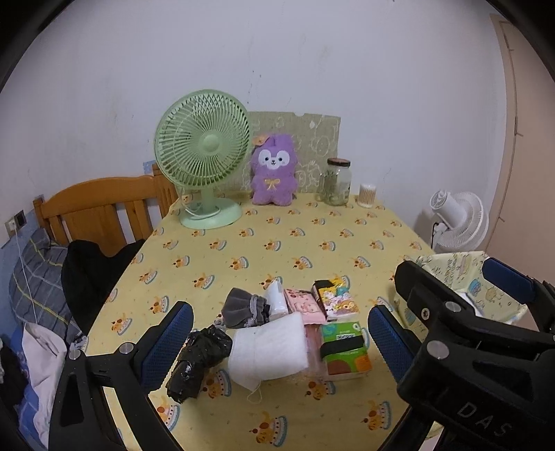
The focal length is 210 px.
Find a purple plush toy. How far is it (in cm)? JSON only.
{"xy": [274, 184], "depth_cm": 60.0}
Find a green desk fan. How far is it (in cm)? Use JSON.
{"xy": [203, 135], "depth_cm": 36.0}
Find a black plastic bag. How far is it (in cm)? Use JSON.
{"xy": [207, 346], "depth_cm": 21.6}
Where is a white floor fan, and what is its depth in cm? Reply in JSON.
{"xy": [463, 229], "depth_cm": 60.1}
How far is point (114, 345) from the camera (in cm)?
21.3
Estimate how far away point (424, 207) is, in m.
0.805
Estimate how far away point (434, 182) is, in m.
0.742
